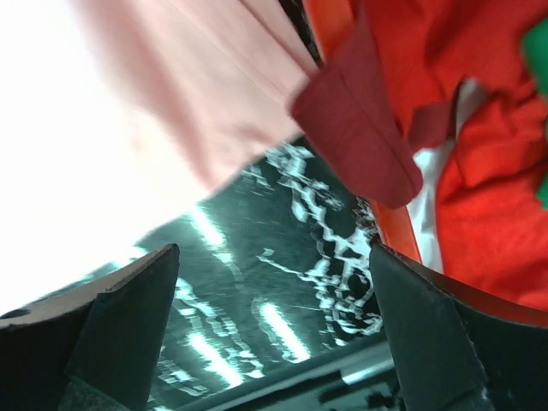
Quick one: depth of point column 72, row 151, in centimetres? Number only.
20.4
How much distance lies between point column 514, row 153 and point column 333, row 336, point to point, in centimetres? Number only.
19.8
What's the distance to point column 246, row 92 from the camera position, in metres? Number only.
0.194
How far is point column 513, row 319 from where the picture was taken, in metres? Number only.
0.067
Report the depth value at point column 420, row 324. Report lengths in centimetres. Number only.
9.8
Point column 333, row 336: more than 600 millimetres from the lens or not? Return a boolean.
false
